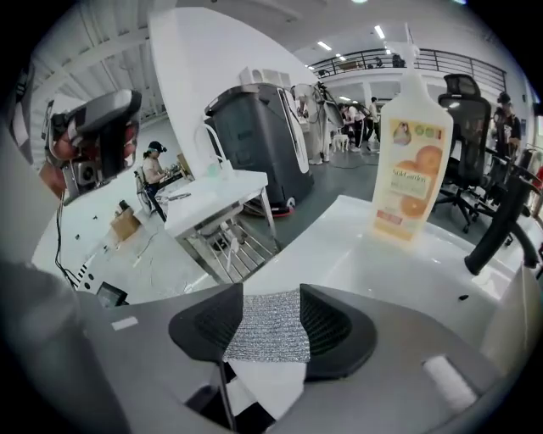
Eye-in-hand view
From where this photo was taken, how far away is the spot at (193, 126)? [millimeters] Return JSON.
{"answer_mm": 819}
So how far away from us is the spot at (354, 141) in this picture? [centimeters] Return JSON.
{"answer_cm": 271.7}
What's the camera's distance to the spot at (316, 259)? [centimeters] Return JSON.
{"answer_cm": 20.9}
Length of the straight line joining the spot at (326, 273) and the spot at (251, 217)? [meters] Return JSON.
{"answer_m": 1.110}
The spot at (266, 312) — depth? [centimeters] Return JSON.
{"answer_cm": 15.9}
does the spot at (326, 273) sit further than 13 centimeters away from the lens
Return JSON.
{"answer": true}
